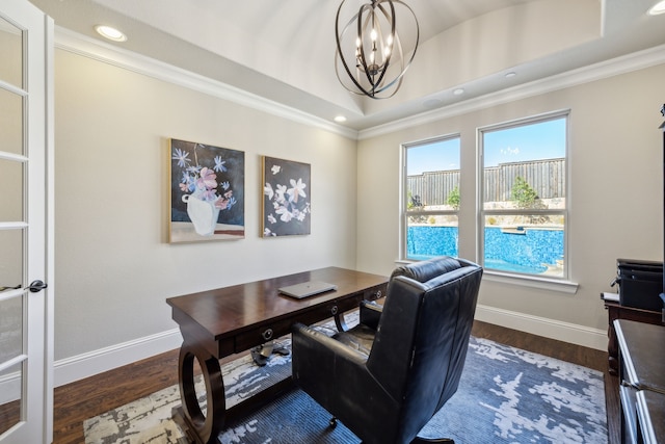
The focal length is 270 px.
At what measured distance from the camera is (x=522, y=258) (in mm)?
3107

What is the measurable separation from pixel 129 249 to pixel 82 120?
3.57ft

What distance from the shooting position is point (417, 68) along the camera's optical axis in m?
3.29

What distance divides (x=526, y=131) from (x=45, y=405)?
461cm

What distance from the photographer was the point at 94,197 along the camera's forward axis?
2201 millimetres

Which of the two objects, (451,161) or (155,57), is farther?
(451,161)

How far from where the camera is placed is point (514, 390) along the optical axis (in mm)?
2006

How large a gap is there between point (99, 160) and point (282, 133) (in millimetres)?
1897

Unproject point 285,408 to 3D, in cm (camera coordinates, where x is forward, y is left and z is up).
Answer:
(181, 32, -124)

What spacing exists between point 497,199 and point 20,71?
4096mm

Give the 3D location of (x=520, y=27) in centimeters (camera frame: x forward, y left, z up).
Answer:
(256, -178, 184)

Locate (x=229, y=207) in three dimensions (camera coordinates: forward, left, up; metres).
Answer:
(2.94, 1.13, 0.16)

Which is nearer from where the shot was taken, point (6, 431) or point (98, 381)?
point (6, 431)

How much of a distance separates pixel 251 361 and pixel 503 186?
330 centimetres

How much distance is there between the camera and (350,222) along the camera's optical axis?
450 cm

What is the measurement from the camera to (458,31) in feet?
9.66

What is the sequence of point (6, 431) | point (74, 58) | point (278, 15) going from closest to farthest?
point (6, 431)
point (74, 58)
point (278, 15)

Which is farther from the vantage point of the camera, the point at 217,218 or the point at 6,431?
the point at 217,218

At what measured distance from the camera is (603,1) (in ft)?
6.13

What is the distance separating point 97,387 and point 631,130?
495 cm

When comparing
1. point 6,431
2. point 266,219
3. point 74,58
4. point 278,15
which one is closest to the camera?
point 6,431

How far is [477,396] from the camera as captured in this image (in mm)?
1938

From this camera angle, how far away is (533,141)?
3.03m
